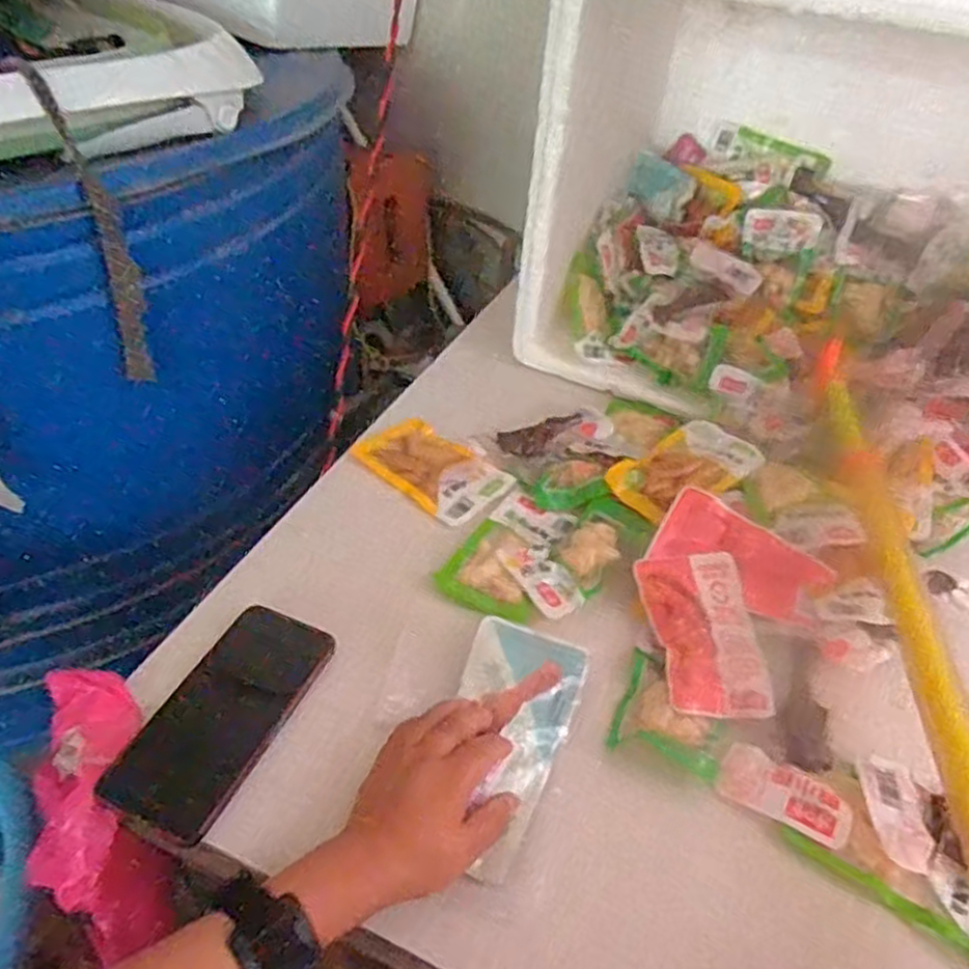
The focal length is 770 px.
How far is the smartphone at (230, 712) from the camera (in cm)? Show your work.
Edges: (287, 617), (136, 823)
True size across the line of sight ≈ 17.0 cm
Size in the image = sqrt((287 - 136)^2 + (823 - 617)^2) = 255 px
Distance from the camera = focal length * true size / size in the image = 770 * 17.0 / 255 = 51.3 cm
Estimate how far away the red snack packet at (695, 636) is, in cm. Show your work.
Edges: (681, 557), (729, 720)
True size across the line of sight ≈ 12.5 cm
Size in the image = sqrt((729 - 681)^2 + (720 - 557)^2) = 170 px
Distance from the camera = focal length * true size / size in the image = 770 * 12.5 / 170 = 56.6 cm
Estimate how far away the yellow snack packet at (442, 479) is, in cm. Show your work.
Edges: (348, 452), (515, 482)
True size across the line of sight ≈ 15.8 cm
Size in the image = sqrt((515 - 348)^2 + (482 - 452)^2) = 170 px
Distance from the camera = focal length * true size / size in the image = 770 * 15.8 / 170 = 71.6 cm
